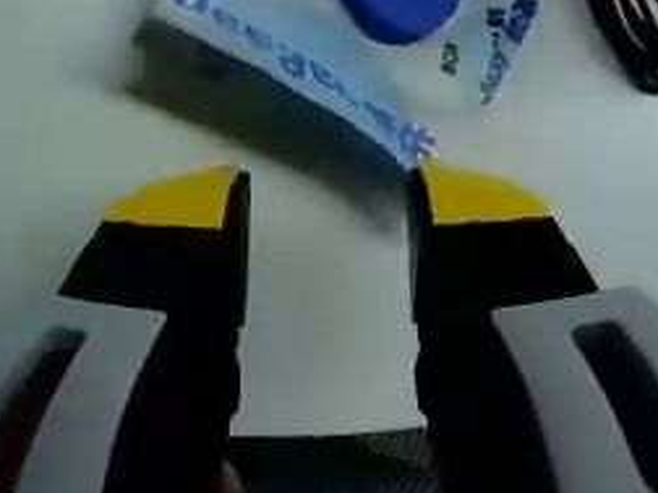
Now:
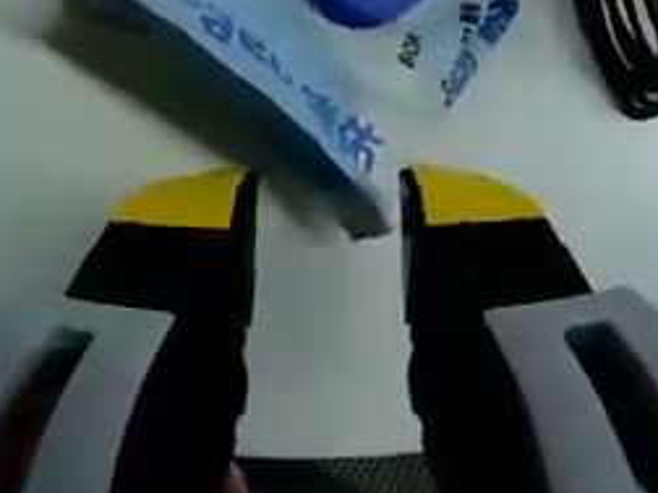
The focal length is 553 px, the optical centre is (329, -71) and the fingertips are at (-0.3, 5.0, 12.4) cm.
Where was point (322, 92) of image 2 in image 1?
[380, 105]
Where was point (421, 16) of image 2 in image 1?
[455, 26]
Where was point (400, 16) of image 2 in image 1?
[437, 29]
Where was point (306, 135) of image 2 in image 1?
[377, 146]
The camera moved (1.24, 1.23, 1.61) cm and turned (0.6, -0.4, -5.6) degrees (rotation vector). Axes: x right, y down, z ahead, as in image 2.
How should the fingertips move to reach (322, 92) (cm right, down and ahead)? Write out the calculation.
Match in image 1: (380, 105)
Lens distortion: small
With the camera's turn undone = (380, 105) rotated by (-0.6, 0.4, 5.6) degrees = (366, 116)
Shift in x = 366 − 322 = 44 px
Pixels from centre = 366 − 329 = 37 px
Depth = (focal length × move right − pixels from centre × move ahead) ÷ shift = (553 × 1.24 − 37 × 1.61) ÷ 44 = (685.72 − 59.57) ÷ 44 = 626.15 ÷ 44 = 14.2 cm
Right of the camera = (x − centre x) × depth ÷ focal length = (322 − 329) × 14.2 ÷ 553 = -0.2 cm
Down from the camera = (y − centre y) × depth ÷ focal length = (92 − (-71)) × 14.2 ÷ 553 = 4.2 cm
From the fingertips = (right, down, depth) − fingertips = (-0.2, 4.2, 14.2) − (-0.3, 5.0, 12.4) = (0.1, -0.8, 1.8) cm
Between the fingers? no
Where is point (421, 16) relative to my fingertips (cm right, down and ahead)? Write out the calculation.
Match in image 1: (455, 26)
Lens distortion: small
With the camera's turn undone = (455, 26) rotated by (-0.6, 0.4, 5.6) degrees = (449, 44)
Shift in x = 449 − 421 = 28 px
Pixels from centre = 449 − 329 = 120 px
Depth = (focal length × move right − pixels from centre × move ahead) ÷ shift = (553 × 1.24 − 120 × 1.61) ÷ 28 = (685.72 − 193.2) ÷ 28 = 492.52 ÷ 28 = 17.6 cm
Right of the camera = (x − centre x) × depth ÷ focal length = (421 − 329) × 17.6 ÷ 553 = 2.9 cm
Down from the camera = (y − centre y) × depth ÷ focal length = (16 − (-71)) × 17.6 ÷ 553 = 2.8 cm
From the fingertips = (right, down, depth) − fingertips = (2.9, 2.8, 17.6) − (-0.3, 5.0, 12.4) = (3.2, -2.2, 5.2) cm
Between the fingers? no
